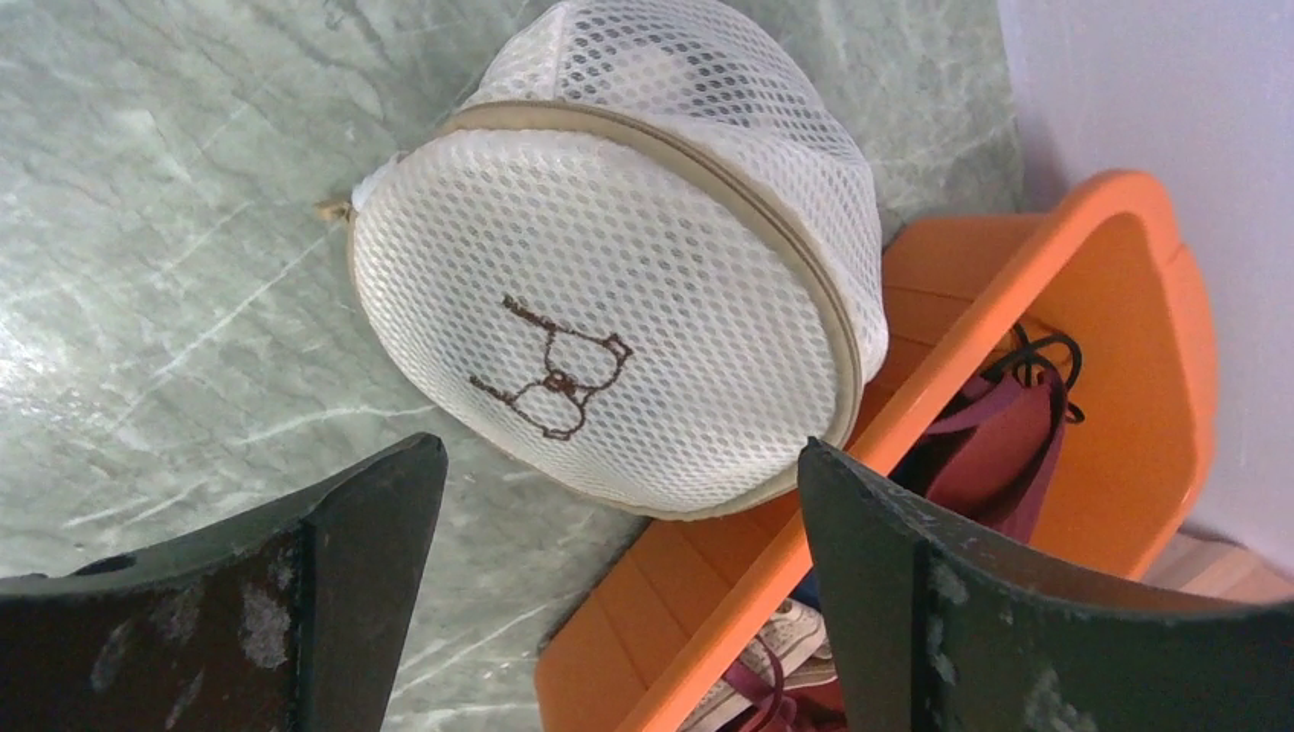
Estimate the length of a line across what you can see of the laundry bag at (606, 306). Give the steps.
Physical size ~ 16.6 cm
Edge pixels: (476, 431), (821, 103)
Size in the image = sqrt((821 - 476)**2 + (431 - 103)**2) = 476 px
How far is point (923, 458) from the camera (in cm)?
29.9
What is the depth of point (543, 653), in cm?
32.2
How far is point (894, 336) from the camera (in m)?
0.287
